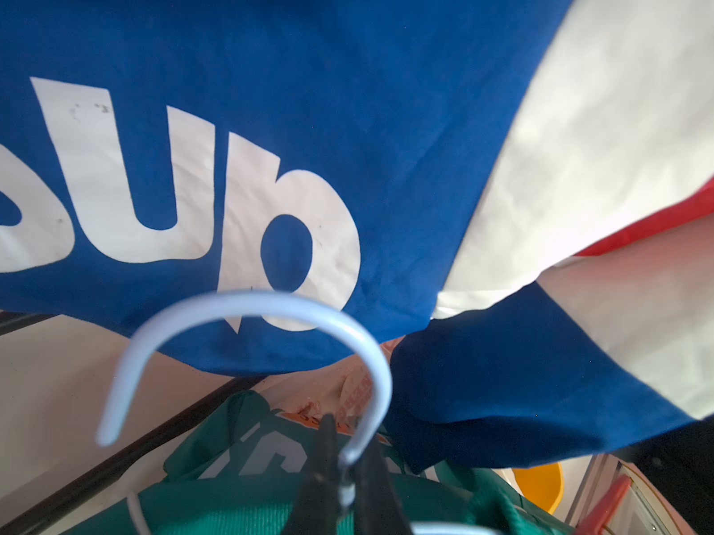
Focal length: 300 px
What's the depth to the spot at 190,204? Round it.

around 14 centimetres

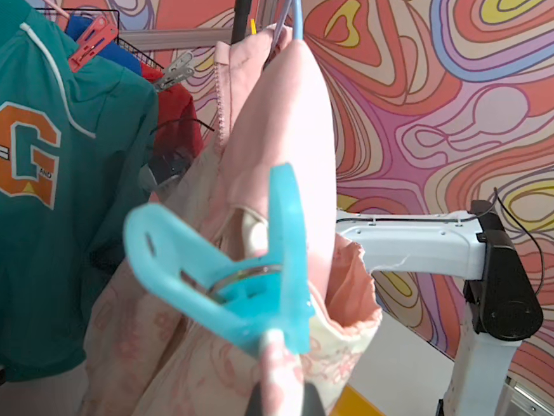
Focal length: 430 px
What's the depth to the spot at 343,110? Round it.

around 97 centimetres

